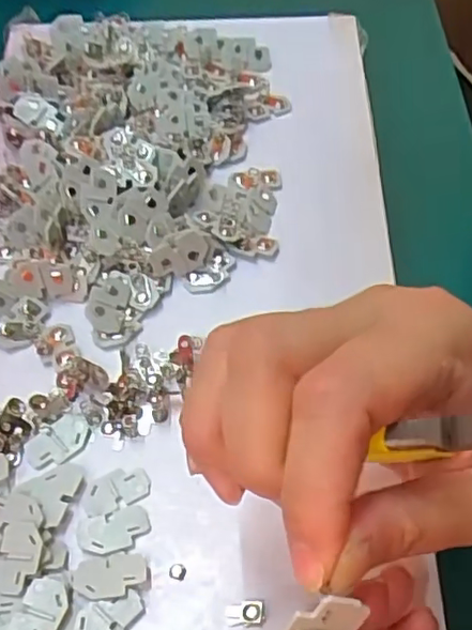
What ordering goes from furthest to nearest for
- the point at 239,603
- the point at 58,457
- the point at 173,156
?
the point at 173,156
the point at 58,457
the point at 239,603

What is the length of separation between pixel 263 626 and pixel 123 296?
6.28 inches

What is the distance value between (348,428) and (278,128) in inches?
10.53

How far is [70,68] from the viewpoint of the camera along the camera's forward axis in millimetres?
403

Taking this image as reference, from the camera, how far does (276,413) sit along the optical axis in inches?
5.72

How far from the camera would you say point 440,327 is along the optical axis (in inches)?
6.05

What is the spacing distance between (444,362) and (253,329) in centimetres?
4.6

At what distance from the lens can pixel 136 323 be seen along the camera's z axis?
0.969ft

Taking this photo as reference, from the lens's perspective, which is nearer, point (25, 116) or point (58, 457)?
point (58, 457)

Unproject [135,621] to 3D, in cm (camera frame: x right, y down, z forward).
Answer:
(-3.7, 10.9, 21.1)

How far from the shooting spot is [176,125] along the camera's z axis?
14.29 inches

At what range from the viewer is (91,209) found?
12.85 inches

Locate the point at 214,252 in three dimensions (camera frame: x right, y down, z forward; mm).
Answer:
(-9, -26, 315)

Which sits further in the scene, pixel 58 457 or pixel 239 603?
pixel 58 457

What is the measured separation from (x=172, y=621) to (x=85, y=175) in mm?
214

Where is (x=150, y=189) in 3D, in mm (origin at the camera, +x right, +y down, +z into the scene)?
(-39, -55, 330)

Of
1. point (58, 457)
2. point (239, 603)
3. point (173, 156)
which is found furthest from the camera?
point (173, 156)

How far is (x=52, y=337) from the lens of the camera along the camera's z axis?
0.967ft

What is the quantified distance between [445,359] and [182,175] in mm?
208

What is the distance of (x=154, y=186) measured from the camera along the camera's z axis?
331 mm

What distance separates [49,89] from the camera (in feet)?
1.257

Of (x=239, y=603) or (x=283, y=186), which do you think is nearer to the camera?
(x=239, y=603)

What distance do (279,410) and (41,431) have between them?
5.89 inches
